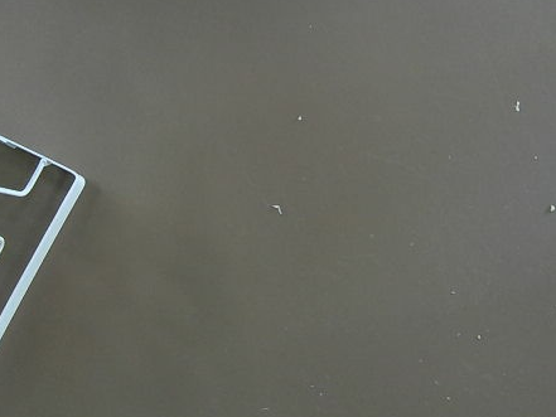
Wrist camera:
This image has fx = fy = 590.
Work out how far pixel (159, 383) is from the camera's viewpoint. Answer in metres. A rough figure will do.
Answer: ~0.37 m
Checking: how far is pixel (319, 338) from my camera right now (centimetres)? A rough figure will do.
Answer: ~37 cm
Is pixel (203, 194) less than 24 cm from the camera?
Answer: No
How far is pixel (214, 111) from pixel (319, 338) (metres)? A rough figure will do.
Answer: ~0.16 m
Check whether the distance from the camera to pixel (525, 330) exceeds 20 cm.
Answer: Yes
